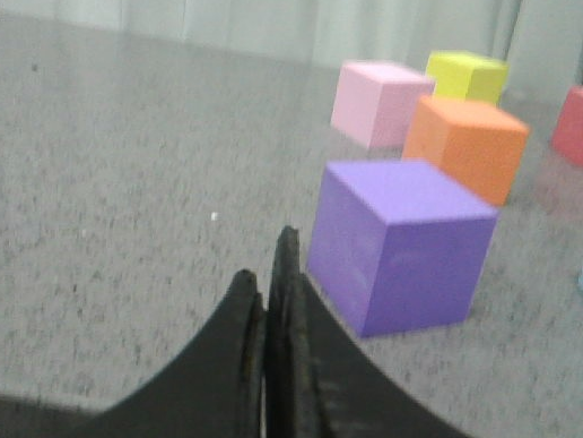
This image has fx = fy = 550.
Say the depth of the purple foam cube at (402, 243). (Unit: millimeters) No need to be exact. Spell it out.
Two hundred thirty-seven millimetres.
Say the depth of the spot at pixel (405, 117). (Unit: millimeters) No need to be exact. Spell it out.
Four hundred eighty-nine millimetres.
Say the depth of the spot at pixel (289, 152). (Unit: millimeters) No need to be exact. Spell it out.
Four hundred fifty-one millimetres.
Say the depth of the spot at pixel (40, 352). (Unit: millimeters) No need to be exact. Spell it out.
Two hundred sixteen millimetres.
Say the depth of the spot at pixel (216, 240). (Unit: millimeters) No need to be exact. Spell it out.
Three hundred nine millimetres.
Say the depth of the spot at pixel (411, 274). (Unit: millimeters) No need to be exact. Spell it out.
Two hundred forty-seven millimetres.
